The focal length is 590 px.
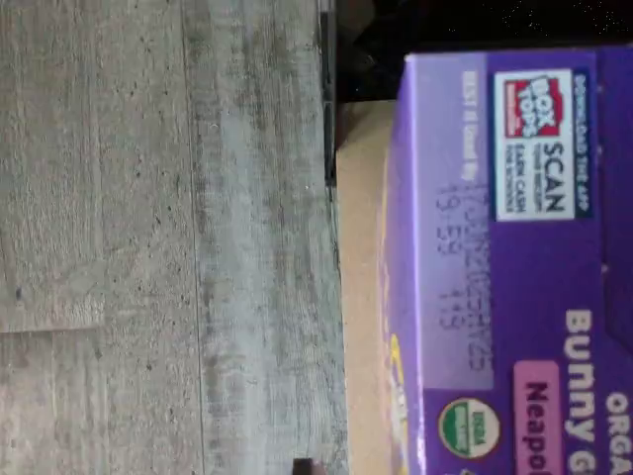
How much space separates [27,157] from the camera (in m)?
0.375

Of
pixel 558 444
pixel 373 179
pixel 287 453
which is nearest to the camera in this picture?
pixel 558 444

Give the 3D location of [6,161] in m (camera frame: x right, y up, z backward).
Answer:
(-0.199, 0.054, -0.375)

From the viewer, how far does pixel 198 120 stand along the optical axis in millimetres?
377

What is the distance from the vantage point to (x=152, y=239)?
373mm

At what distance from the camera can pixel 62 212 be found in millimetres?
373

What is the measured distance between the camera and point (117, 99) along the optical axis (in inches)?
14.85

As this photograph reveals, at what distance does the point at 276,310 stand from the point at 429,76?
11.11 inches

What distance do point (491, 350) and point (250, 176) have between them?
0.293 meters

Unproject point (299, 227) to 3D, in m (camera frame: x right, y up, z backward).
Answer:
(-0.016, 0.013, -0.375)

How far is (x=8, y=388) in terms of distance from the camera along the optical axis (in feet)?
1.207

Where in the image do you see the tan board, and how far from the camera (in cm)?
[358, 298], 30.0 cm

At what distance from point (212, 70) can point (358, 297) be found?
181 mm

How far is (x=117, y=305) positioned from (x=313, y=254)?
12.5 centimetres

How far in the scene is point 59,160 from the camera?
375 mm

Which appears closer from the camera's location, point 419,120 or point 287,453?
point 419,120

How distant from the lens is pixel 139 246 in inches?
14.67
